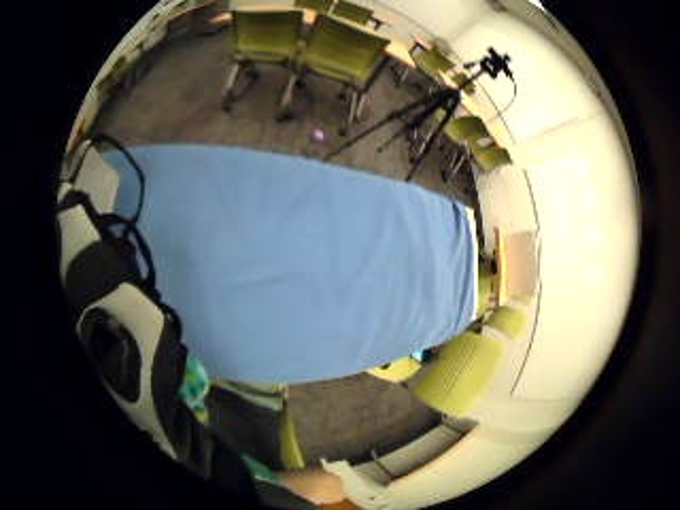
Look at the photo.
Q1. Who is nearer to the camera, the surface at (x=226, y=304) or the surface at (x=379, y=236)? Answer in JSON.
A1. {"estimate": "surface at (x=226, y=304)"}

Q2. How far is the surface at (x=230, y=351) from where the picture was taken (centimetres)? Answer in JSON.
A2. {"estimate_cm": 20}

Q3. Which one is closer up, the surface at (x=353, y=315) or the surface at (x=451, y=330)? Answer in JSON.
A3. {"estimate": "surface at (x=353, y=315)"}

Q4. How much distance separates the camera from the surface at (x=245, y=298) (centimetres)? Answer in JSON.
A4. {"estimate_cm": 23}

